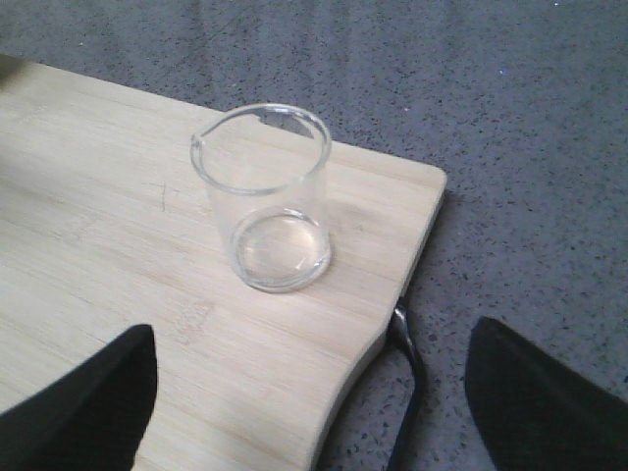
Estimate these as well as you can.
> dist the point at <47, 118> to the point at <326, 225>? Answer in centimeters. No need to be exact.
~19 cm.
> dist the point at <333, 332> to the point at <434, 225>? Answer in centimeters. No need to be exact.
~9 cm.
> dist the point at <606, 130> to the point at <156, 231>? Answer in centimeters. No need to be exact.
~26 cm.
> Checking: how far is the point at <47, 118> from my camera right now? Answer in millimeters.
~290 mm.
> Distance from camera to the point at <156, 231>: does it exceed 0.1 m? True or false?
True.
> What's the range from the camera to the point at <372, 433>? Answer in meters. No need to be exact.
~0.17 m.
